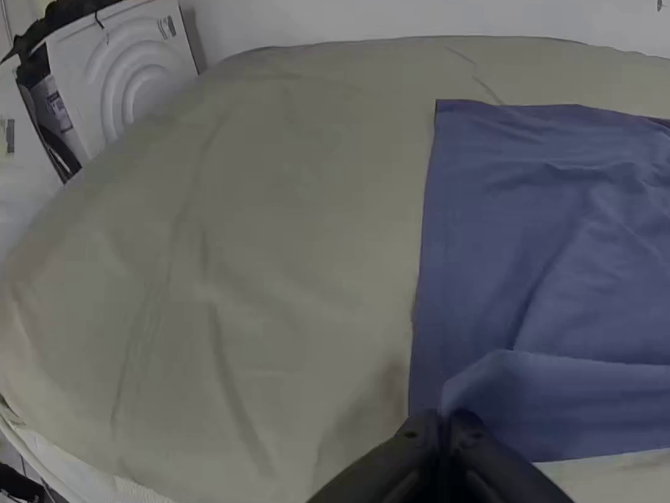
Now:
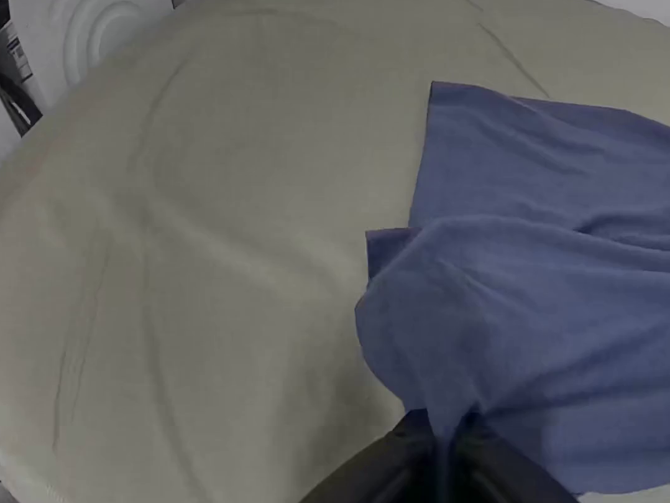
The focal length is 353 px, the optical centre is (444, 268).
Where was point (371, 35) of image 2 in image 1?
[383, 93]
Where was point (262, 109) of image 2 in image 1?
[299, 156]
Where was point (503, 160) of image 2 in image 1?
[496, 181]
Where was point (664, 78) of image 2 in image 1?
[640, 102]
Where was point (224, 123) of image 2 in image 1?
[267, 168]
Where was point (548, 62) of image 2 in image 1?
[533, 102]
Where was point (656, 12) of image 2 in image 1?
[637, 43]
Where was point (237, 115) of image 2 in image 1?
[278, 161]
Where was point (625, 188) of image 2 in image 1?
[597, 192]
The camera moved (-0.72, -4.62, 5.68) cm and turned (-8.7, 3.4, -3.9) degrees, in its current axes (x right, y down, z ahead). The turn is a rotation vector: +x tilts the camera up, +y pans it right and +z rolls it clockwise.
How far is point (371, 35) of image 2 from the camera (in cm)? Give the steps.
In image 1: (383, 93)
Lens distortion: too large to triangulate
Estimated depth ≈ 39.4 cm
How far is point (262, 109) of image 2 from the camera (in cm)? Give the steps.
In image 1: (299, 156)
Lens distortion: too large to triangulate
Estimated depth ≈ 28.6 cm
